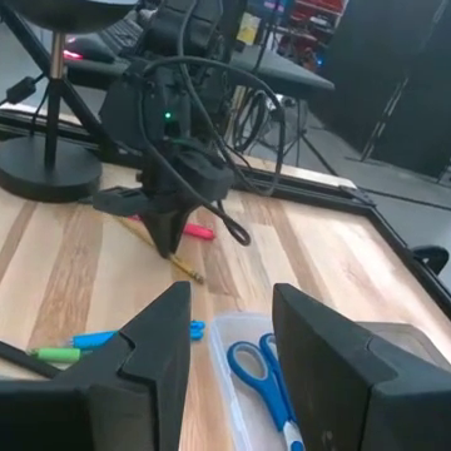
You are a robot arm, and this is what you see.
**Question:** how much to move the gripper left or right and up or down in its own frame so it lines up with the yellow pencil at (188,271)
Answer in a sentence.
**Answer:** Move the gripper 18 mm to the left and 168 mm down.

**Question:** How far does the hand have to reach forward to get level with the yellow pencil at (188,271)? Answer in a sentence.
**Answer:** It's 354 mm.

